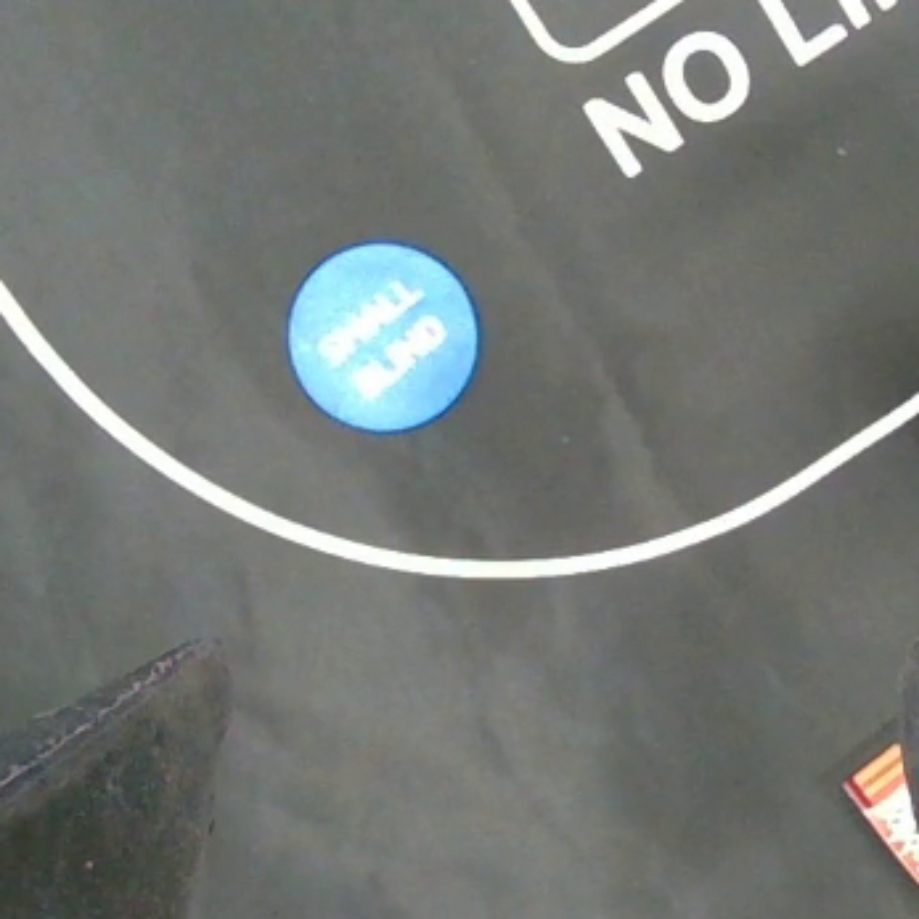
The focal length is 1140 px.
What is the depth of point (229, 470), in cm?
30.0
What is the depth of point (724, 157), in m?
0.302
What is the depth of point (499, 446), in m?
0.306
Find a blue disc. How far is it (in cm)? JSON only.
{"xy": [385, 327], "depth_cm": 29.6}
